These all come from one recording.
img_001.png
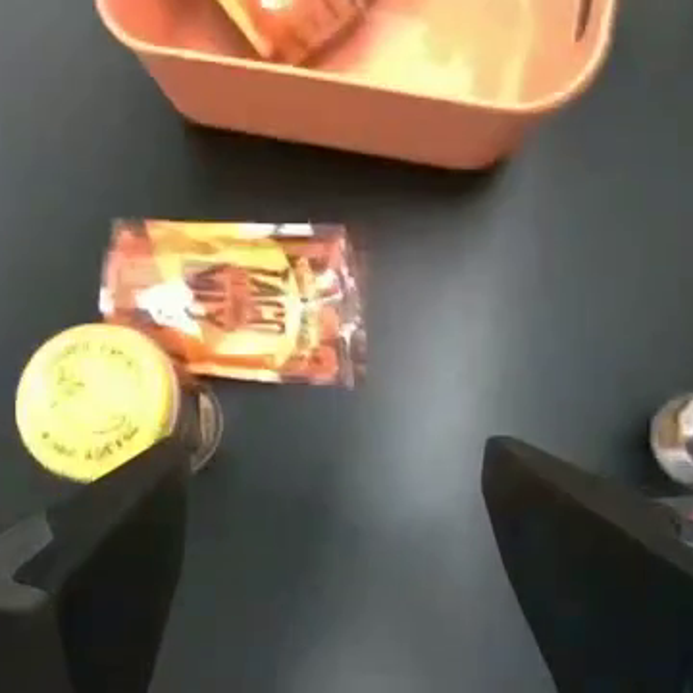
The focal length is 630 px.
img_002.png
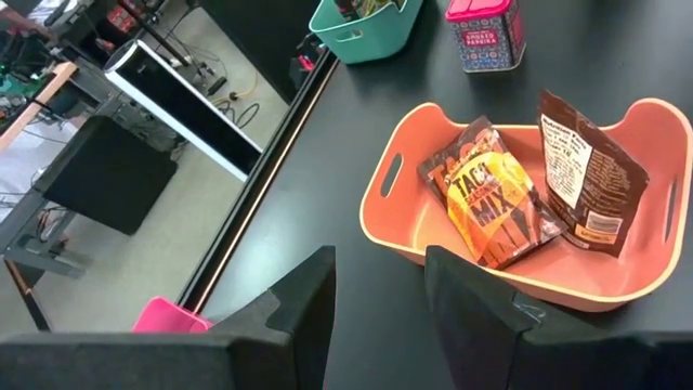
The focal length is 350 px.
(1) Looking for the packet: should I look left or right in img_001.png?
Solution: Left
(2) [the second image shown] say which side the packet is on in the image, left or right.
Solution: Right
